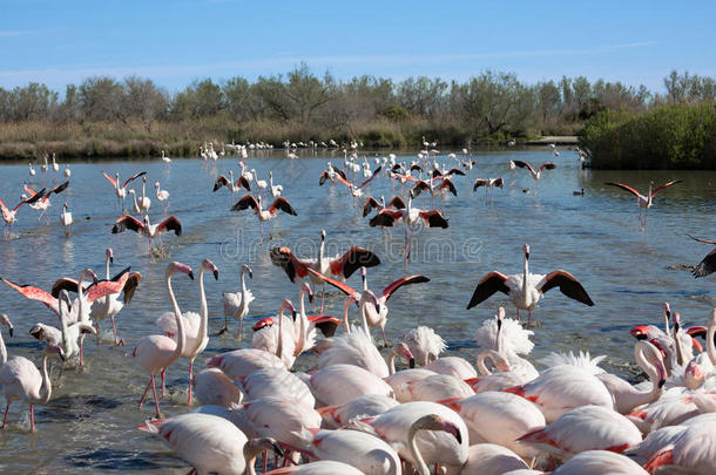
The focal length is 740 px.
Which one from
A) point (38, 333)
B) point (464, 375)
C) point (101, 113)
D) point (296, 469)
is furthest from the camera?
point (101, 113)

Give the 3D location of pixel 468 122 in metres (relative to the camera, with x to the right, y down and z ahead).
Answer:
(7.29, -7.56, 48.34)

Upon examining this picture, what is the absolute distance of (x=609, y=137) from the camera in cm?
2612

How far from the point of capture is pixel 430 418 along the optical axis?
3.00 meters

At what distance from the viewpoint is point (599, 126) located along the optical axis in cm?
2778

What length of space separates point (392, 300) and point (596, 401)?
4581 millimetres

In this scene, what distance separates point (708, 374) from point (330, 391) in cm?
226

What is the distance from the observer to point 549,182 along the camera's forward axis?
2320 centimetres

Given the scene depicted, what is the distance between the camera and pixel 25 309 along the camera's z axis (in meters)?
7.89

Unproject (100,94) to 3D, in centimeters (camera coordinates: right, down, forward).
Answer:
(-2075, -1153, 5922)

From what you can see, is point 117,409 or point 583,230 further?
point 583,230

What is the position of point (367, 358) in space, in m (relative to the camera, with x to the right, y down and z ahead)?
(0.06, 0.76, 4.64)

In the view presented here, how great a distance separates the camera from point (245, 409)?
3.81 meters

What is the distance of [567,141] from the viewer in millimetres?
46656

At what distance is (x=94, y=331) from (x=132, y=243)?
7.34m

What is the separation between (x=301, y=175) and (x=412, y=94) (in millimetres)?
42880

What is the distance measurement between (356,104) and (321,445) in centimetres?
5067

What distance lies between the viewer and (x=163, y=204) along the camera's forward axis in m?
17.8

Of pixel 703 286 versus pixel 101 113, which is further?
pixel 101 113

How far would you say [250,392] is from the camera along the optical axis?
406 centimetres

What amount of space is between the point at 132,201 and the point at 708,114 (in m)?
18.5

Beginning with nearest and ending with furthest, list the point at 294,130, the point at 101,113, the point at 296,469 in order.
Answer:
the point at 296,469
the point at 294,130
the point at 101,113

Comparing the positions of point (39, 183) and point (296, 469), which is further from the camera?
point (39, 183)
